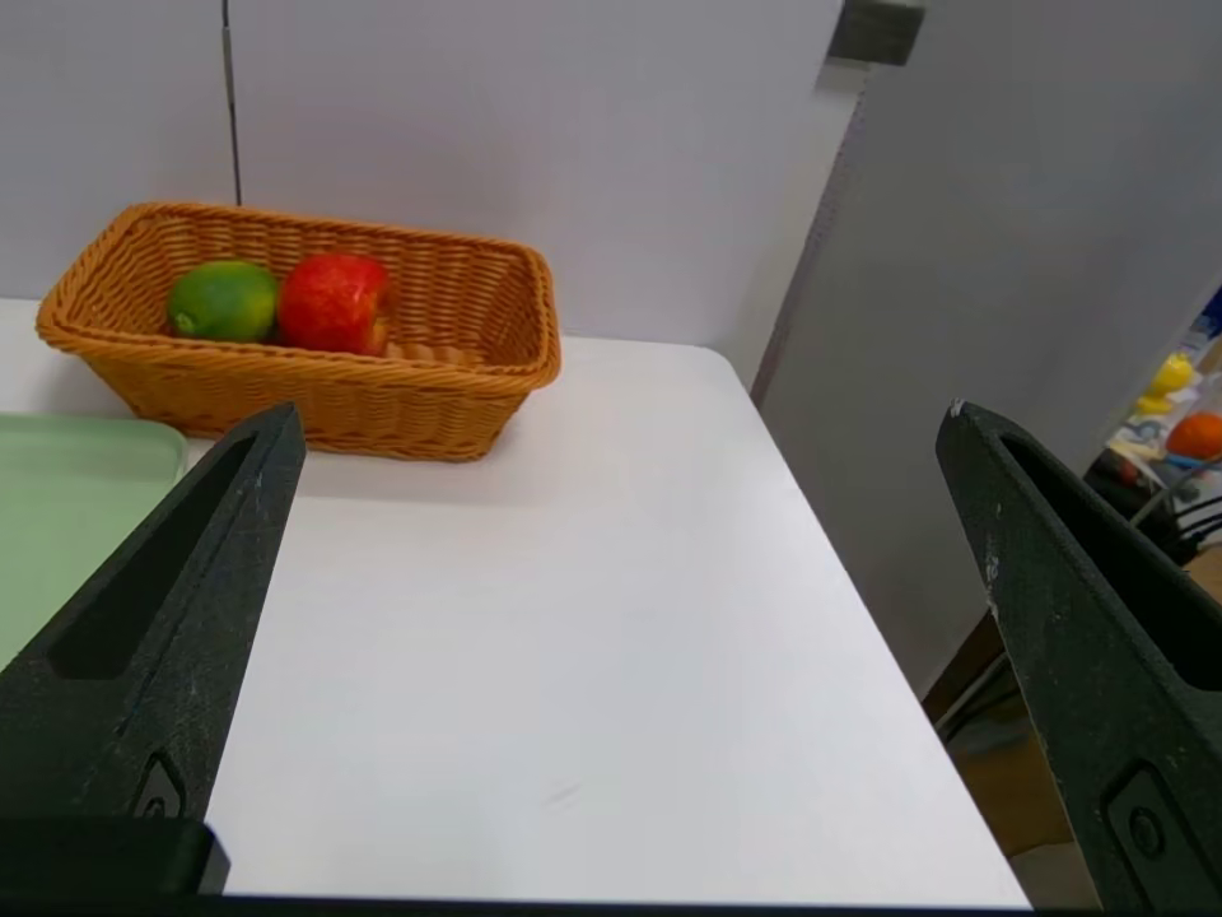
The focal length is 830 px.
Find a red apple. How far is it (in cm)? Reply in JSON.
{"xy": [332, 291], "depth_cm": 52.4}
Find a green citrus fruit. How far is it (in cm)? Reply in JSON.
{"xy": [225, 294], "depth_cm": 52.3}
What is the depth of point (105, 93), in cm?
52.7
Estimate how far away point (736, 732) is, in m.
0.404
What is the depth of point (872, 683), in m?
0.442
